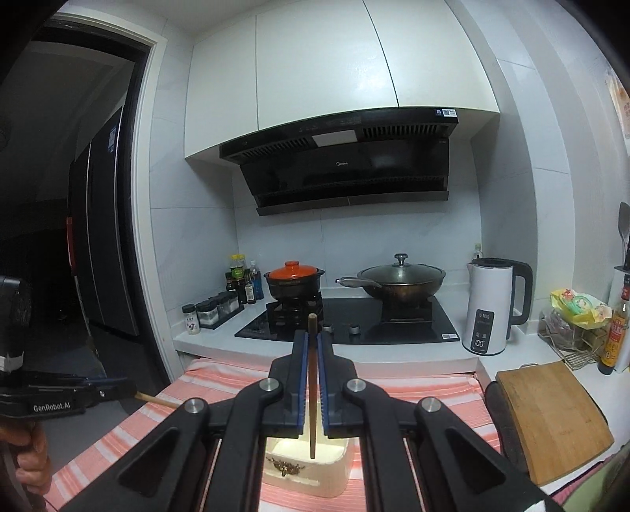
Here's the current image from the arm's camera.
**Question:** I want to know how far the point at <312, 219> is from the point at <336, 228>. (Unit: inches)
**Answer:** 5.0

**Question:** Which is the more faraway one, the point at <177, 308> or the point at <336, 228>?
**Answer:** point at <336, 228>

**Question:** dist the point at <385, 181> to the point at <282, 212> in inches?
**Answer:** 20.4

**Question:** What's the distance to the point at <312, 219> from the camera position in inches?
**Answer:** 45.6

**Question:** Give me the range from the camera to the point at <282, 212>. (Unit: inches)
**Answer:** 46.0

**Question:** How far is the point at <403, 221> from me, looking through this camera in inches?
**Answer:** 40.8

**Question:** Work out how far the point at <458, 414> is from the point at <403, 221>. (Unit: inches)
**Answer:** 33.6

